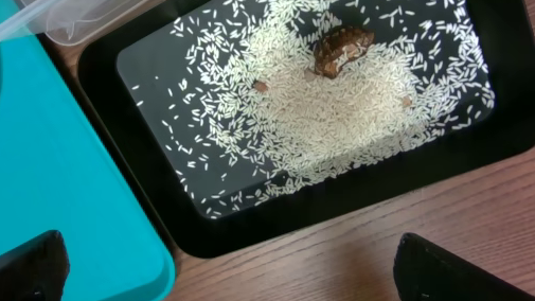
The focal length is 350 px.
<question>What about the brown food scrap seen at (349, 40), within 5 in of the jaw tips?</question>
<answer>No</answer>
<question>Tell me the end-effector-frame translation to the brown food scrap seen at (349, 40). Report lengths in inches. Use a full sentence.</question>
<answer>Go 3.0 in to the right, 1.1 in up and 6.0 in forward.</answer>
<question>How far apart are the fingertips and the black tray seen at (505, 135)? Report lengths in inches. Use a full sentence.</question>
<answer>The black tray is located 9.4 in from the end effector's fingertips.</answer>
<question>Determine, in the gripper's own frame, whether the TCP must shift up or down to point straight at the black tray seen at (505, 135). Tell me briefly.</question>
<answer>Move down.</answer>
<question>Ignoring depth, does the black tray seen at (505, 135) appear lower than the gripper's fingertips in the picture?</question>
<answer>No.</answer>
